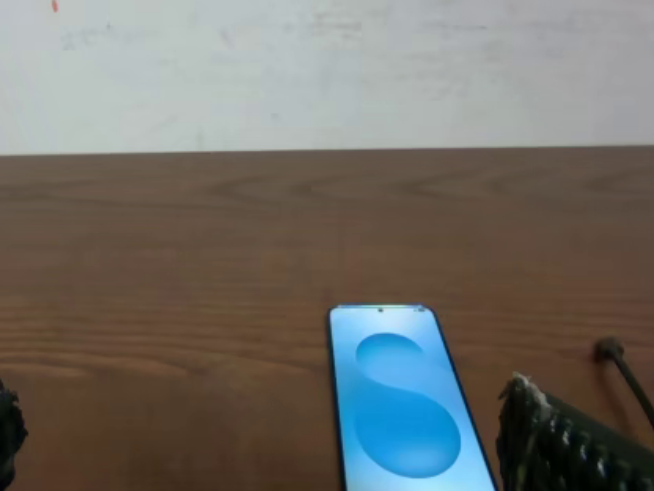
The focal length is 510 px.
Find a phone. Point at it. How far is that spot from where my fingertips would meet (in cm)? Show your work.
Where the fingertips would meet: at (260, 414), depth ≈ 9.5 cm
Phone: at (415, 471), depth ≈ 26.0 cm
Forward = object depth - fingertip depth = 26.0 - 9.5 = 16.5 cm
Right of the fingertips ≈ 7.8 cm
Down from the fingertips ≈ 8.8 cm
Distance = sqrt(forward^2 + right^2 + down^2) = sqrt(16.5^2 + 7.8^2 + 8.8^2) = 20.3 cm
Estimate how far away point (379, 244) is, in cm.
44.3
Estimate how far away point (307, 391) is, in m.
0.31
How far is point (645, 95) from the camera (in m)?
0.60
